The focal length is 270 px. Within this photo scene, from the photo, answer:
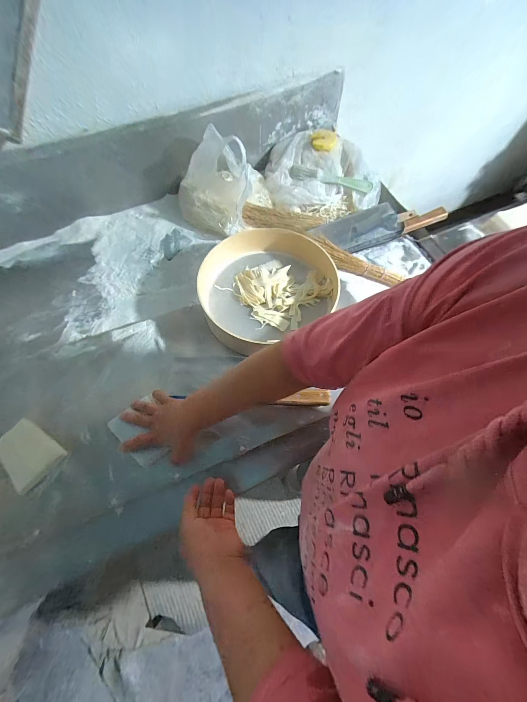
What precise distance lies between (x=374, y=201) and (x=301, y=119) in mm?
314

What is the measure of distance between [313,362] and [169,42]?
0.822 m

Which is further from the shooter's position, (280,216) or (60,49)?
(280,216)

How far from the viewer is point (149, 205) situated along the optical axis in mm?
751

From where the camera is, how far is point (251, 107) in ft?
2.263

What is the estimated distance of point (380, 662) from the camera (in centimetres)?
15.8

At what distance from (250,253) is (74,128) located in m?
0.444

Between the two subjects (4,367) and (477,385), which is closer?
(477,385)

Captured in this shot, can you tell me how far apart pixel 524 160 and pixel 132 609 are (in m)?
2.620

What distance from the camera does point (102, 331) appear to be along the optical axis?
62.1cm

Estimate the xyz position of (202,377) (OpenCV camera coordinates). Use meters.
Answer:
(-0.127, 0.054, 0.568)

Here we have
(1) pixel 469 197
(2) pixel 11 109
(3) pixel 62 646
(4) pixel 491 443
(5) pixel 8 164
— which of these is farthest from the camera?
(1) pixel 469 197

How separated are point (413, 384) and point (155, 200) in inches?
33.38

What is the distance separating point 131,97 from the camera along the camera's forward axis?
576mm

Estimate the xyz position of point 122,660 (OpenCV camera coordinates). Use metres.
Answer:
(-0.479, 1.050, 0.927)

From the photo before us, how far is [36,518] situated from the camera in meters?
0.463

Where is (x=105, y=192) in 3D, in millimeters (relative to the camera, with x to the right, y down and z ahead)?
(-407, -408, 702)

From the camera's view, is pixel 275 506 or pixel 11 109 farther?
pixel 275 506

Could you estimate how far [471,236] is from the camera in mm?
1215

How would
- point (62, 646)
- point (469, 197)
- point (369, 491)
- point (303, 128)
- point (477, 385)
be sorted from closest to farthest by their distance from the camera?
point (477, 385) → point (369, 491) → point (303, 128) → point (62, 646) → point (469, 197)

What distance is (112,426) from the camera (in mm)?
497

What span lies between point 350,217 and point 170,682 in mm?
1582

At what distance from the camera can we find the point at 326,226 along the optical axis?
69.6cm
